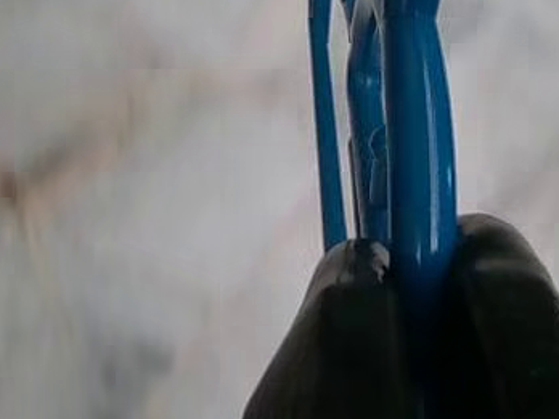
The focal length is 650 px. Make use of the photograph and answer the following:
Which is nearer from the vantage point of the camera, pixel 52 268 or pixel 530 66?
pixel 52 268

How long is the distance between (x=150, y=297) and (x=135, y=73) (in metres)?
0.254

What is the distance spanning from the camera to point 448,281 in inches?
2.94

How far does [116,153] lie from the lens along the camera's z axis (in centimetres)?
73.2

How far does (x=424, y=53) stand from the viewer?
81 mm

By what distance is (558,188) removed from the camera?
2.554 ft

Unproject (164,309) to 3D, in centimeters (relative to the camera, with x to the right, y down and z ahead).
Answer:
(-12.2, 10.8, 70.4)

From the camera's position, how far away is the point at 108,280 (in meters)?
0.706

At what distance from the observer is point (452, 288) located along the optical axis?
0.074m

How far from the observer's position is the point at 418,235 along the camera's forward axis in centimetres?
7.7

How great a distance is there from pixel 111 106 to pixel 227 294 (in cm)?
24.5

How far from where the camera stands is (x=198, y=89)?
2.464 feet

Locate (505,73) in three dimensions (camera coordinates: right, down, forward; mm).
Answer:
(278, -168, 798)

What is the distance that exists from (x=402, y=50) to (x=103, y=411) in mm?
677

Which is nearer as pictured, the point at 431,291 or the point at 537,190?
the point at 431,291

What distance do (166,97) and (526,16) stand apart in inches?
17.93

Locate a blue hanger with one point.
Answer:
(402,74)
